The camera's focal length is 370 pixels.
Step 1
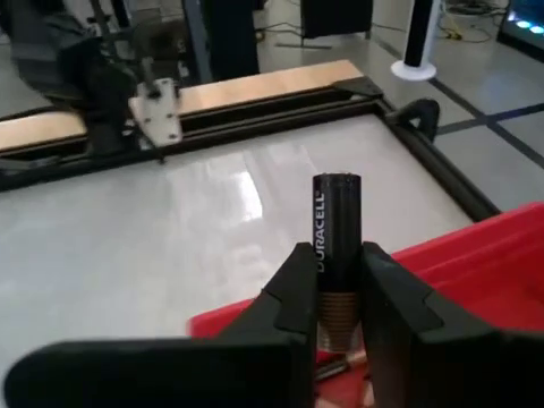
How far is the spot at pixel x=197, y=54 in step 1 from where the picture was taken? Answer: 1.68 metres
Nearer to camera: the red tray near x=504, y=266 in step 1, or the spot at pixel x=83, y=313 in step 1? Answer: the red tray near x=504, y=266 in step 1
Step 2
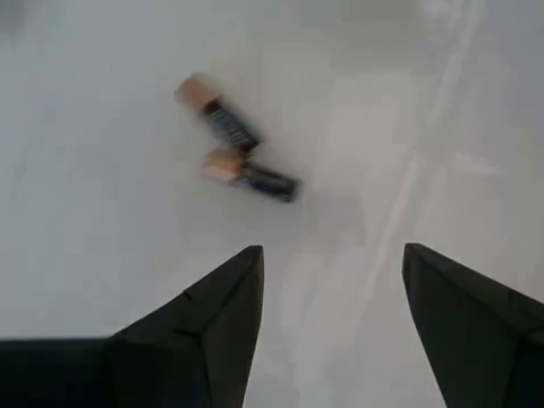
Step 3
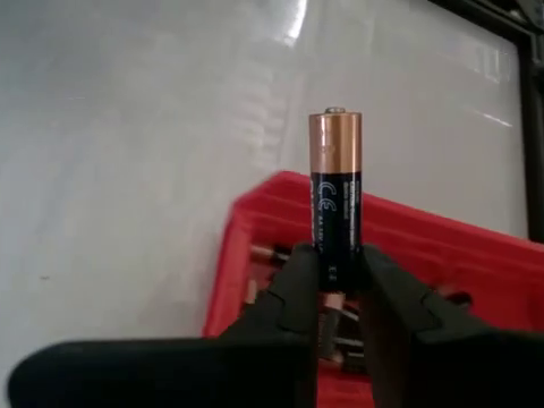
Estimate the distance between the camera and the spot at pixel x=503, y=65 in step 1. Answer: 2.60 metres
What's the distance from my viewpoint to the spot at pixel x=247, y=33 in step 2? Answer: 0.20 metres
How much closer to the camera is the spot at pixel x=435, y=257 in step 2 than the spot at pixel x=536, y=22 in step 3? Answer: 0.34 metres
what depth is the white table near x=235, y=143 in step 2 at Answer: 0.19 metres
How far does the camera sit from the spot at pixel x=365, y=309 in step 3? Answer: 0.08 metres
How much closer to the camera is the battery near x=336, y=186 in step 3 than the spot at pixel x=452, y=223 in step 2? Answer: 0.11 metres
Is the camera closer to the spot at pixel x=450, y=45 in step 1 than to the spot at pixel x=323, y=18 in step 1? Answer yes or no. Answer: no
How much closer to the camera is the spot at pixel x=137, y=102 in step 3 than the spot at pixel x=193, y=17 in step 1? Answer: 1.28 metres
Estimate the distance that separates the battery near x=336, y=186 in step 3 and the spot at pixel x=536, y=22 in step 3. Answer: 0.51 metres
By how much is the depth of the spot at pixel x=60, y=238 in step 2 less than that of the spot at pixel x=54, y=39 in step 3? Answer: 0.07 metres
